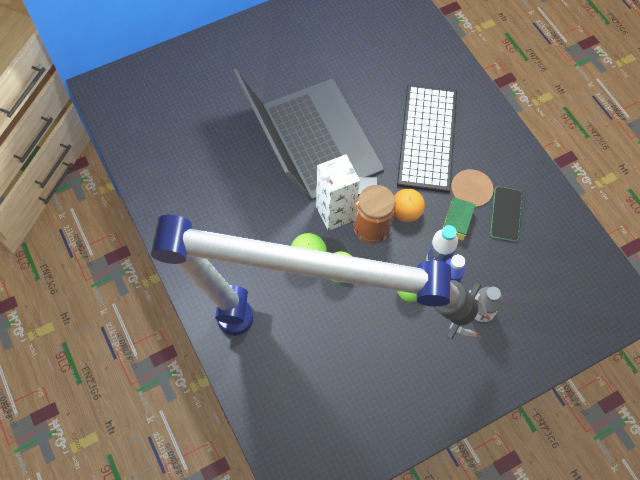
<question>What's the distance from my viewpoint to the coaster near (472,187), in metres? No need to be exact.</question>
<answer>1.8 meters</answer>
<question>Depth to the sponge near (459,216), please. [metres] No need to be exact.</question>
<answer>1.8 meters</answer>
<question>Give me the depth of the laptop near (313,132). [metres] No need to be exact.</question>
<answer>1.9 meters</answer>
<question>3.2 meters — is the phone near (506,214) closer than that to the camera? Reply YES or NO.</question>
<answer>YES</answer>
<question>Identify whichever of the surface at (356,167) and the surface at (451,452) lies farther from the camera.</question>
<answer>The surface at (451,452)</answer>
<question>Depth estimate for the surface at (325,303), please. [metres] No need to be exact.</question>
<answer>1.7 meters</answer>
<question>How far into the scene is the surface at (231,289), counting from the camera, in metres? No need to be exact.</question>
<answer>1.5 meters</answer>
